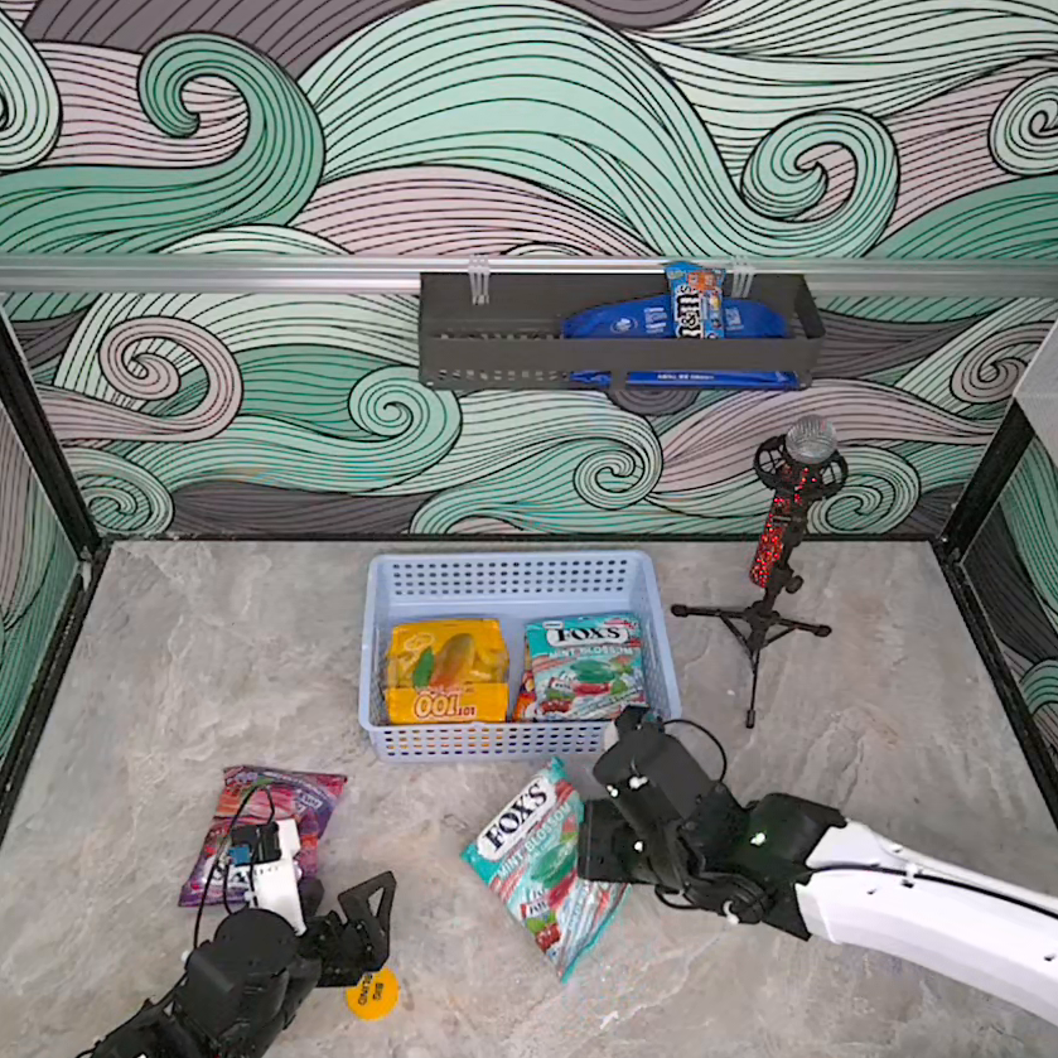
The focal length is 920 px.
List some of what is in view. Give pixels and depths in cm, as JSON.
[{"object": "red microphone on tripod", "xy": [806, 464], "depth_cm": 96.2}, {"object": "small snack packet on shelf", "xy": [697, 289], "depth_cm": 92.5}, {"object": "blue package on shelf", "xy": [744, 318], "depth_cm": 93.9}]
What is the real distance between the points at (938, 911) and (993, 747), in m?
0.616
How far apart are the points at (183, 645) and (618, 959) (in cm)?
62.6
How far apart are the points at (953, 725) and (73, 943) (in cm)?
96.7
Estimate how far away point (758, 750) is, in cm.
103.1
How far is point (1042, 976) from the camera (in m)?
0.464
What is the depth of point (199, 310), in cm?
102.8
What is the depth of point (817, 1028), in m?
0.836
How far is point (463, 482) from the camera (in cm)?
120.6
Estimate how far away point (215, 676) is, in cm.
109.9
